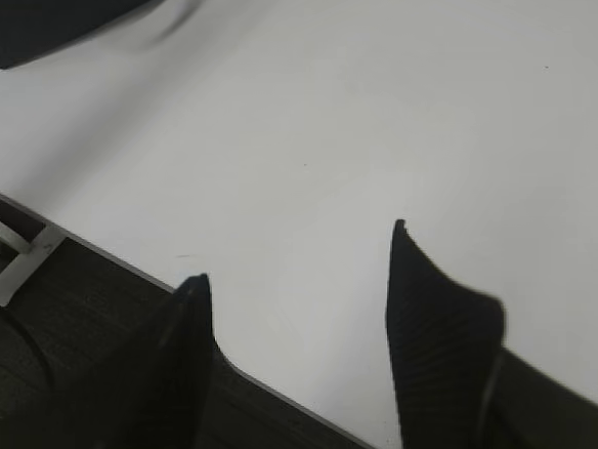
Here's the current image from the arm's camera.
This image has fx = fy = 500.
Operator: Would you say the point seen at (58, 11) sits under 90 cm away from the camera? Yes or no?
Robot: Yes.
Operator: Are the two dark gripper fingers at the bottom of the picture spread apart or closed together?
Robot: Spread apart.
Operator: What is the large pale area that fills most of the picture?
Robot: It is a plain, white, flat surface that appears to be a tabletop.
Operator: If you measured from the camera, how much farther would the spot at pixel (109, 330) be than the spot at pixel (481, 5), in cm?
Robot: 62.5 cm.
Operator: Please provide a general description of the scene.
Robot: The photo looks down on a mostly bare white surface, with two dark gripper fingers reaching in from the bottom. Part of a dark object is visible in the upper left corner. Beyond the edge of the surface, at the lower left, there is a dark floor and part of a pale frame.
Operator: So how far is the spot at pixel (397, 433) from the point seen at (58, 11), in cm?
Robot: 45.5 cm.
